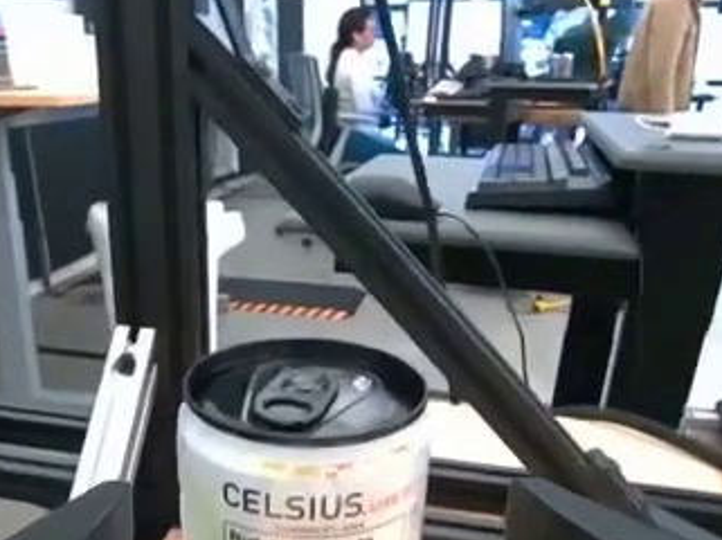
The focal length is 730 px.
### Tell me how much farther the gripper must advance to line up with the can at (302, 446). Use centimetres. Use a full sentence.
Depth-wise, along the approach, the can at (302, 446) lies in front of the fingers by 3 centimetres.

